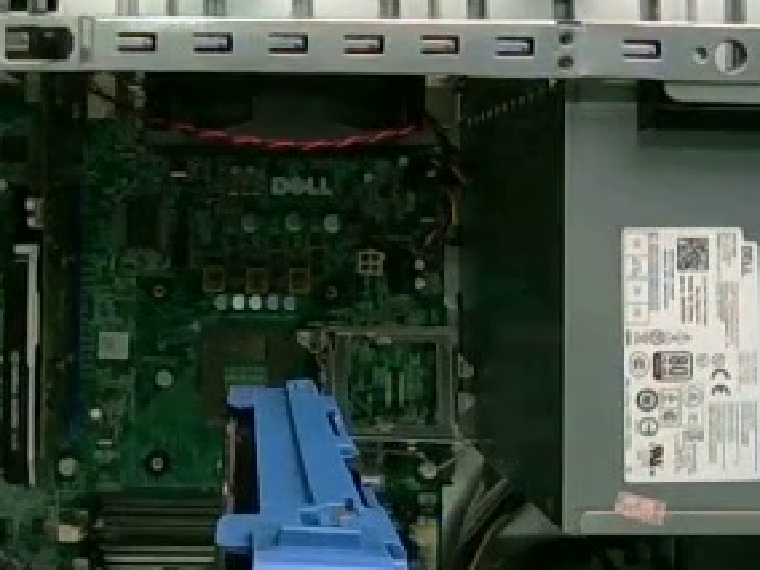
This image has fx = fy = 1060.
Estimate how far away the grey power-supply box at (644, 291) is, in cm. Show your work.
Physical size ≈ 12.7 cm
Opposite edges: (644, 105), (644, 523)
Size in pixels = 523 - 105 = 418 px
Distance from the camera = focal length * physical size / size in pixels = 1060 * 12.7 / 418 = 32.2 cm
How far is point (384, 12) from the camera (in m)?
0.483
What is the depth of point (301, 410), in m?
0.216
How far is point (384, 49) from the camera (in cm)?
30.7
